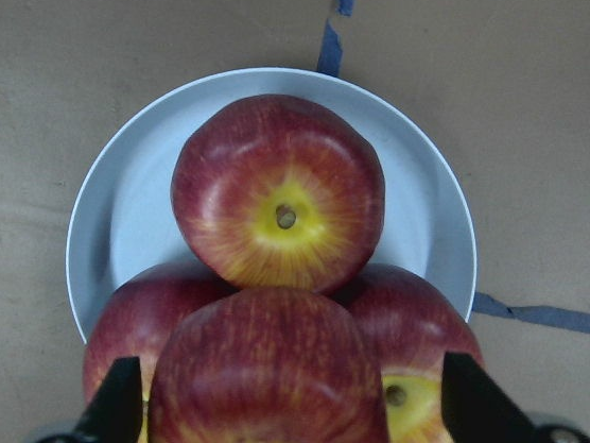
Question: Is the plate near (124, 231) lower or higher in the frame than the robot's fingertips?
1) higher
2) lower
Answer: 1) higher

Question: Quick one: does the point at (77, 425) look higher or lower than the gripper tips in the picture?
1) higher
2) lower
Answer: 2) lower

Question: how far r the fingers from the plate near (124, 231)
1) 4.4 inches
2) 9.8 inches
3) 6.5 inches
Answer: 1) 4.4 inches

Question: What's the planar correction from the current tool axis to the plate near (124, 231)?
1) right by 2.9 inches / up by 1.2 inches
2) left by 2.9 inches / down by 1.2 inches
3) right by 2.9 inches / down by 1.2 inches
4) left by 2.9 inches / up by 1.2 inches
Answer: 4) left by 2.9 inches / up by 1.2 inches

